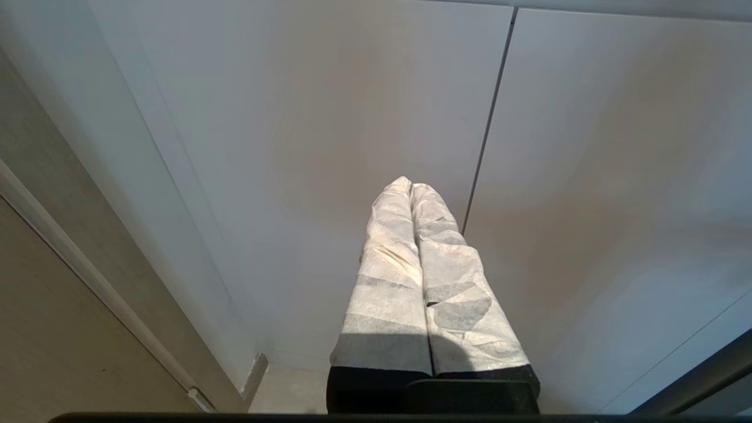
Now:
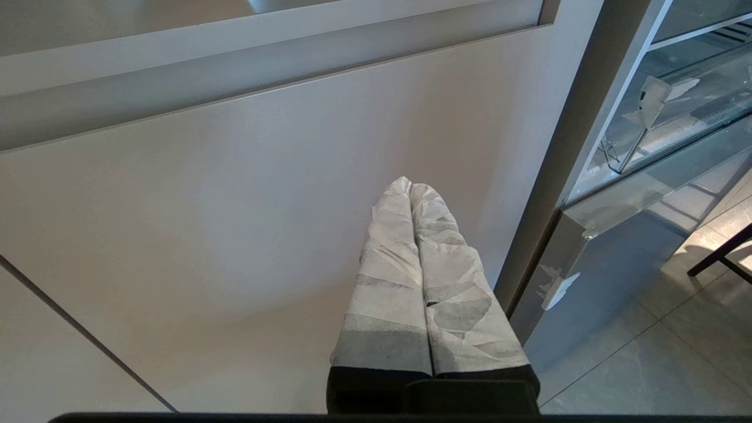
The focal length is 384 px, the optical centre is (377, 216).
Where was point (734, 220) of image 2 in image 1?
out of view
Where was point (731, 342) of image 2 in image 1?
out of view
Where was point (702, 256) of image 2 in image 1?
out of view
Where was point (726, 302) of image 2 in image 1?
out of view
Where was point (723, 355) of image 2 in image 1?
out of view
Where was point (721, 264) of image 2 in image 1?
out of view
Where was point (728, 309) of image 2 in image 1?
out of view
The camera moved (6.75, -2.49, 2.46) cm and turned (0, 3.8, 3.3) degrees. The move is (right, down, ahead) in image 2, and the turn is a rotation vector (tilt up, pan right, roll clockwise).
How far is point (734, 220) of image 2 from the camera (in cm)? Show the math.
Same point in image 1: out of view, so can't triangulate
Estimated depth ≈ 158.5 cm
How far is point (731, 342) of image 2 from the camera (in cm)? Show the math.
Same point in image 1: out of view, so can't triangulate
Estimated depth ≈ 124.4 cm
